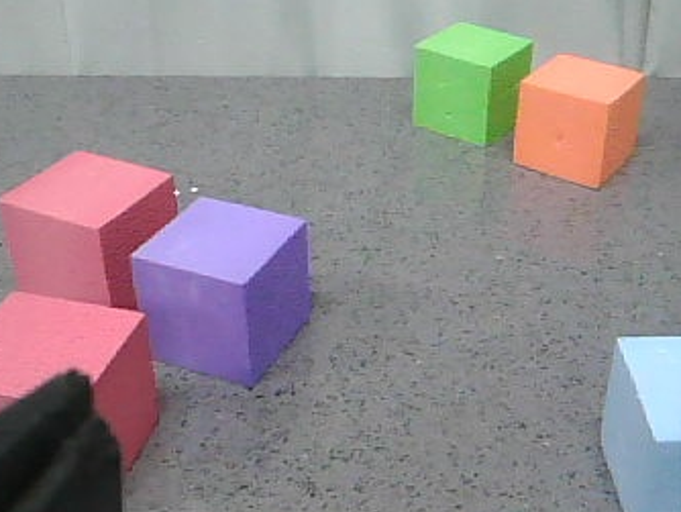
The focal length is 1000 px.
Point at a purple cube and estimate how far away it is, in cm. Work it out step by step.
Position in the image: (225, 288)
Endpoints: (200, 373), (242, 204)
Apparent size = √((242 - 200)² + (373 - 204)²) = 174 px
True size ≈ 8.3 cm
Distance from the camera = focal length · true size / apparent size = 1000 · 8.3 / 174 = 47.7 cm
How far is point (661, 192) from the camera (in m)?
0.636
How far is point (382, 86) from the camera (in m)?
0.767
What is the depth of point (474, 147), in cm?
68.2
